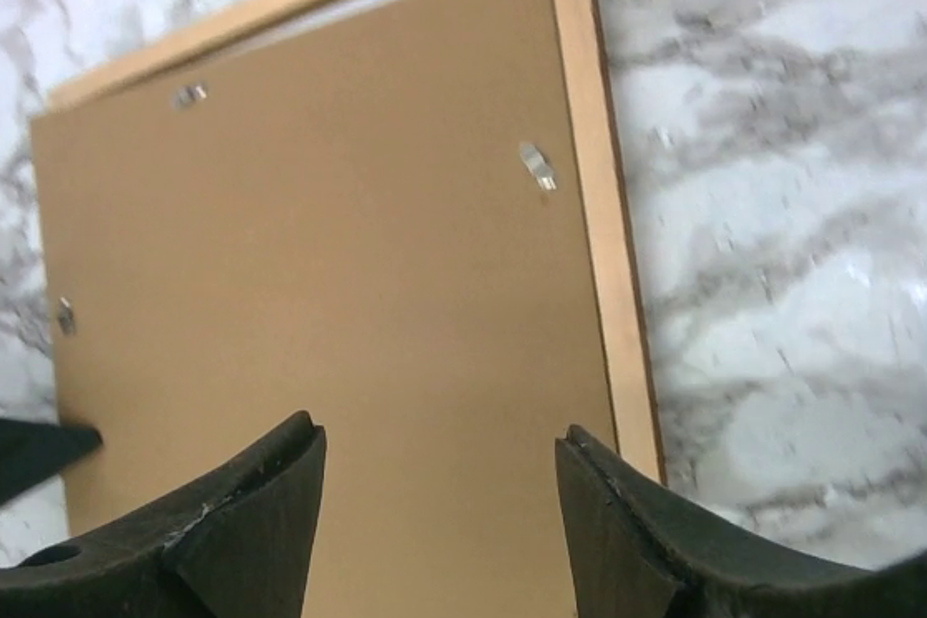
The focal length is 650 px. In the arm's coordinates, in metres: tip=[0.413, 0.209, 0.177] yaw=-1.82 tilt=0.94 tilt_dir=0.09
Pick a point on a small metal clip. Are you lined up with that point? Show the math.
Small metal clip: pixel (532, 158)
Spot straight below the gripper: (589, 397)
Error right in the picture ≈ -0.023 m
Error up in the picture ≈ 0.105 m
Picture right, in the arm's axes = (cos(yaw), sin(yaw)) = (cos(-1.82), sin(-1.82)) = (-0.247, -0.969)
Picture up, in the arm's axes = (-sin(yaw), cos(yaw)) = (0.969, -0.247)
Move = error right × picture right + error up × picture up = -0.023 × (-0.247, -0.969) + 0.105 × (0.969, -0.247) = (0.107, -0.004) m
New position = tip + move = (0.413, 0.209) + (0.107, -0.004) = (0.520, 0.205) m
Distance to move = √(0.107² + (-0.004)²) = 0.107 m
Lined up (within 0.02 m)? 0.107 ≥ 0.02, so no
